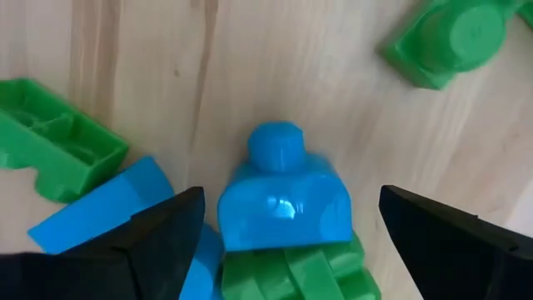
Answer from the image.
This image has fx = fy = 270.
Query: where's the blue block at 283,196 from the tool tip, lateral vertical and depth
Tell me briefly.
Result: 0.5 cm to the left, 0.1 cm up and 0.1 cm back in the hand's frame.
